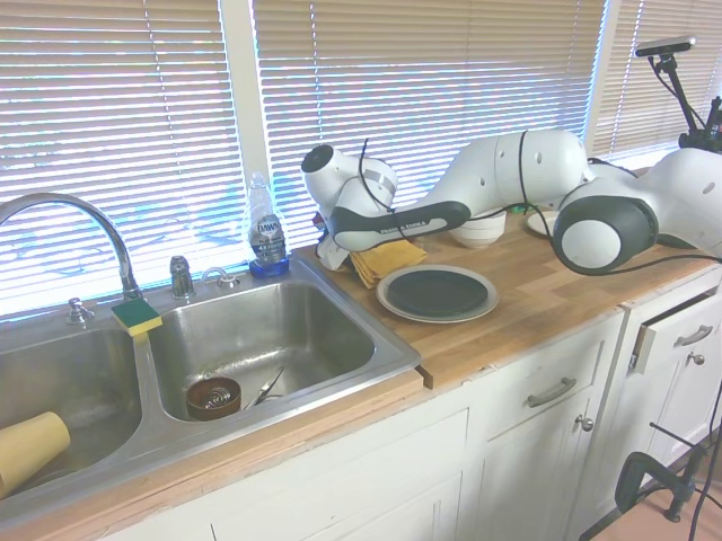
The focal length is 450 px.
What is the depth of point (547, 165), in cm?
60.1
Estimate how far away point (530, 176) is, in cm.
61.5
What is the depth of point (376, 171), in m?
0.801
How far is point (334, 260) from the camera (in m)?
0.966
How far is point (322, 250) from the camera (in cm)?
93.6
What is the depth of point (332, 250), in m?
0.943
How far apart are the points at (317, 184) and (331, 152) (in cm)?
6.1
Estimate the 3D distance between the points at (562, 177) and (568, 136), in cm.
5.6
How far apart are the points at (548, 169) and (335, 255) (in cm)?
48.5
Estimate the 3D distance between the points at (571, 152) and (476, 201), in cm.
14.3
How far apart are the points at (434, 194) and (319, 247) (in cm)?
32.0
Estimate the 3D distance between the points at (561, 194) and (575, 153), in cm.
5.8
